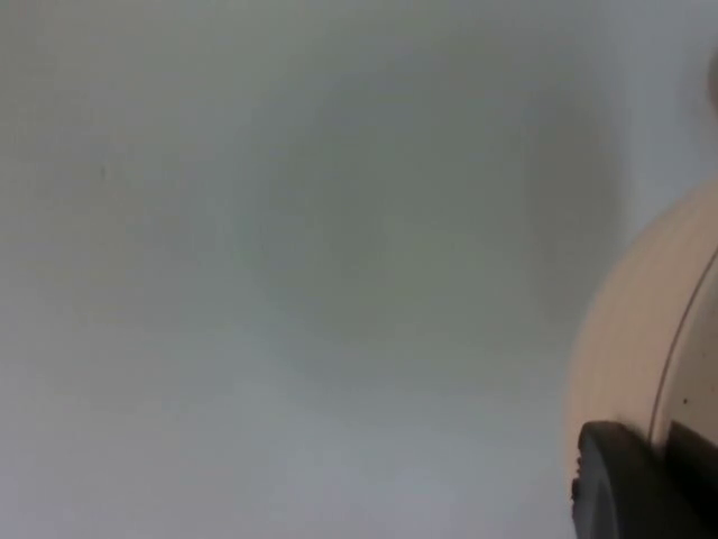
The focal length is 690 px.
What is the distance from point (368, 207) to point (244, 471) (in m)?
0.100

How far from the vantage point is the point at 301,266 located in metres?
0.235

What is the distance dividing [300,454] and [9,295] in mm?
106

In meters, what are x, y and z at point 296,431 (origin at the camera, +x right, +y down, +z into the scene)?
(-0.023, 0.052, 0.239)

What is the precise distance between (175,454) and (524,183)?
15.6cm

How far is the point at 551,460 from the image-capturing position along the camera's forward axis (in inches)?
10.67

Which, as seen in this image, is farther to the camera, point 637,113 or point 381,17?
point 637,113

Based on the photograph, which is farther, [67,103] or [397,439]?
[397,439]

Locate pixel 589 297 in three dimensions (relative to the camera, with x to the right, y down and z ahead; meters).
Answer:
(0.088, 0.006, 0.269)

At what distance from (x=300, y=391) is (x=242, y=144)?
0.086m

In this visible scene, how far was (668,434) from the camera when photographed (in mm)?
109

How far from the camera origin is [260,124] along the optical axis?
0.742 ft

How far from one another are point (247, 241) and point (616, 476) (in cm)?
15.6

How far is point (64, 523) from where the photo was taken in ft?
0.717

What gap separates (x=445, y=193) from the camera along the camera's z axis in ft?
0.814

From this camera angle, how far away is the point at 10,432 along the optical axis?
21.2 centimetres

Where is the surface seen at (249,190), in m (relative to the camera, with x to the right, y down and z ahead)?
(-0.037, -0.030, 0.227)

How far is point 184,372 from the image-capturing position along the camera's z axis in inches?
8.89

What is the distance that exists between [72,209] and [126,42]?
0.176 ft

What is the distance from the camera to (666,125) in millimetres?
273

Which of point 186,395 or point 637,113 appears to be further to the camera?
point 637,113
